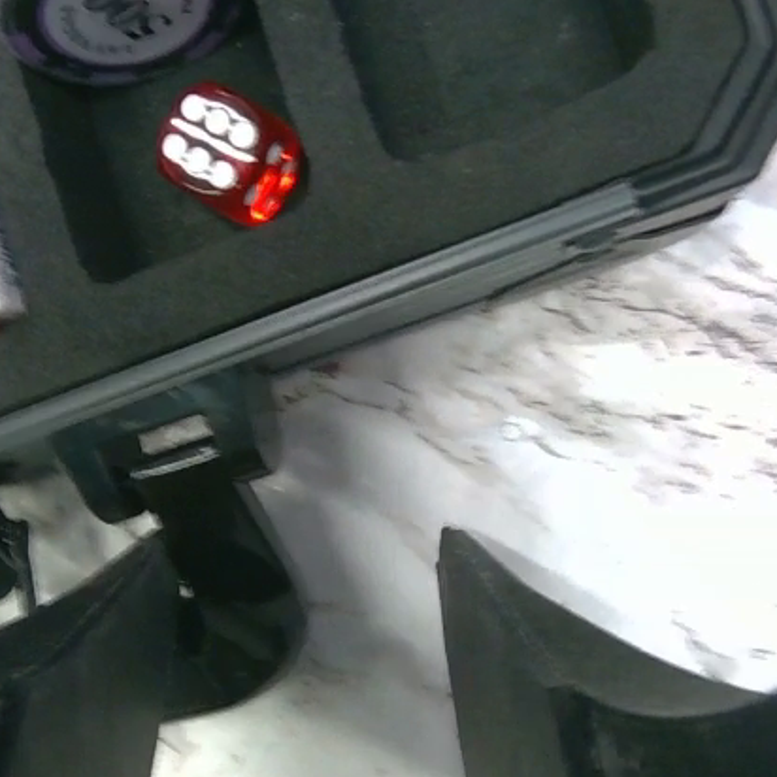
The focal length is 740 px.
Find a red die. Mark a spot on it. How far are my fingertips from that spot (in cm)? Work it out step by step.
Where the fingertips would meet: pixel (314, 551), depth ≈ 14.9 cm
Red die: pixel (231, 153), depth ≈ 12.0 cm
Ahead = object depth - fingertip depth = 12.0 - 14.9 = -2.9 cm
Right of the fingertips ≈ -1.2 cm
Down from the fingertips ≈ -6.8 cm
Total distance = √(ahead² + right² + down²) = √((-2.9)² + (-1.2)² + (-6.8)²) = 7.5 cm
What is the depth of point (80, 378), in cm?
12.2
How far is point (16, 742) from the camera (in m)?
0.072
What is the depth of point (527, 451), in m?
0.157
